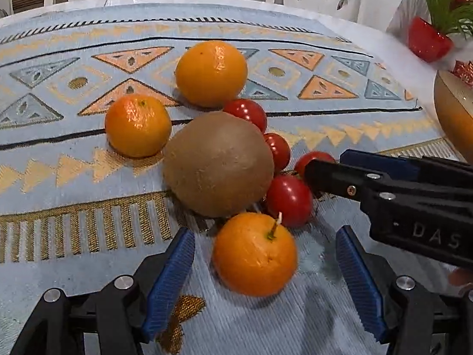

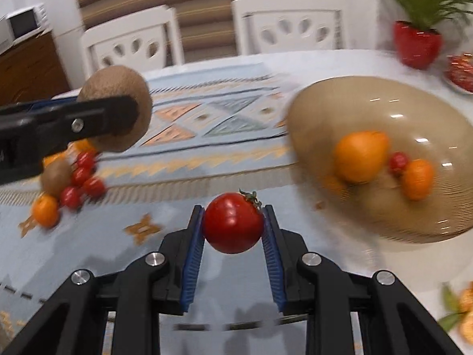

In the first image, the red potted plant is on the right.
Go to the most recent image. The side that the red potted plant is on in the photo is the right.
